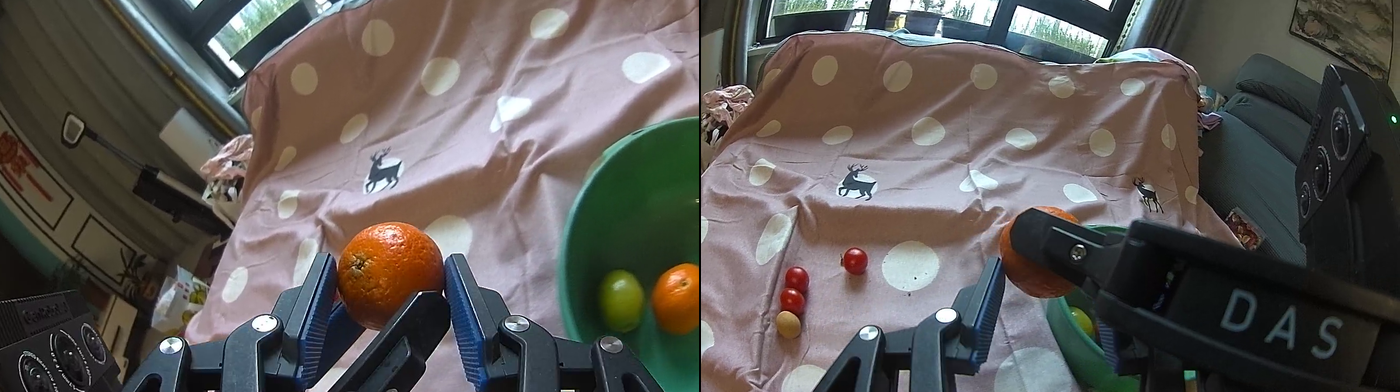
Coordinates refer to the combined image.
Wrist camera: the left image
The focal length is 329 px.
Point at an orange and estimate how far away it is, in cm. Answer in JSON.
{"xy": [390, 273], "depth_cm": 10.2}
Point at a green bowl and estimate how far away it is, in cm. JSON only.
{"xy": [595, 186], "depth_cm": 18.4}
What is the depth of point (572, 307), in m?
0.14
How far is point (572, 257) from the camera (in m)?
0.17
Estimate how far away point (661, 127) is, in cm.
17.0
